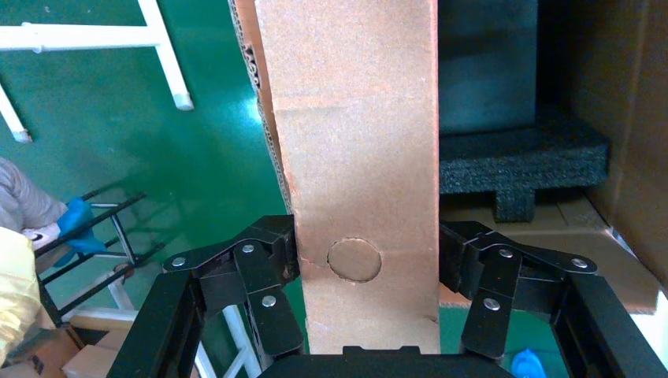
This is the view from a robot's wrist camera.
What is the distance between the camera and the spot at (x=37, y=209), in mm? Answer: approximately 1299 mm
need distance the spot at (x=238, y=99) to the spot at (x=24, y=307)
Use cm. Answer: approximately 101.3 cm
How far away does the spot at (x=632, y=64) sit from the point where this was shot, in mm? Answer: approximately 294 mm
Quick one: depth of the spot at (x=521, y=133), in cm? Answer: approximately 41.6 cm
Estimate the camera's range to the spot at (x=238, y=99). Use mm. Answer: approximately 1352 mm
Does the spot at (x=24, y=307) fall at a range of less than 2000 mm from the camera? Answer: yep
